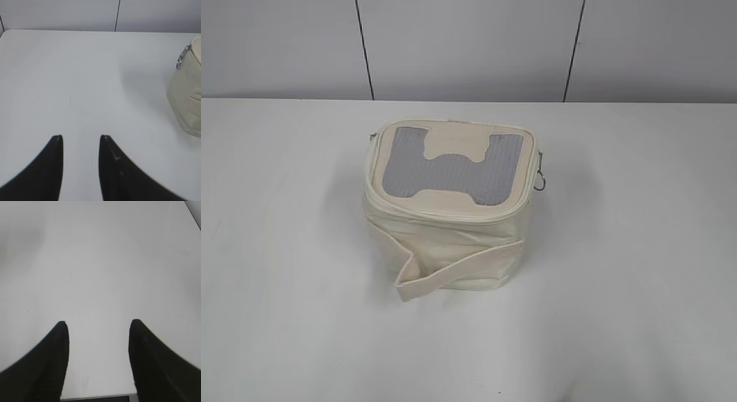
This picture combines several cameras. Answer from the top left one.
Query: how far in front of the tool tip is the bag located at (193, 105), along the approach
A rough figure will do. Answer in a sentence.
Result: That'd be 24cm.
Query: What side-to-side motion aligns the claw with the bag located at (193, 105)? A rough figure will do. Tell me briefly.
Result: 20cm to the right.
